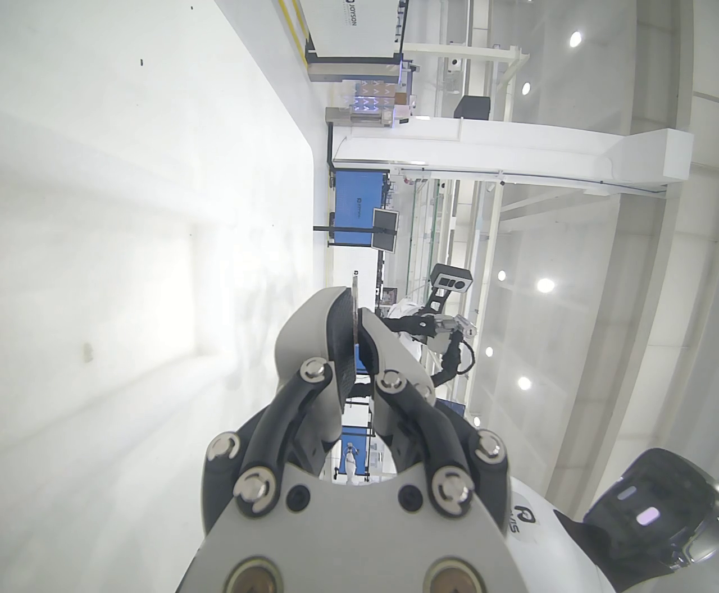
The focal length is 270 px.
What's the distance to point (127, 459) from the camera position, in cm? 19.9 centimeters
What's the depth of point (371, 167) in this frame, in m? 4.234 meters
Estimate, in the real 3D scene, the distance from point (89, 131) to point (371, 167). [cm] 463.0 centimeters
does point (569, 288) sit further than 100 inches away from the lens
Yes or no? yes
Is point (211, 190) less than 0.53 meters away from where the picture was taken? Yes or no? yes
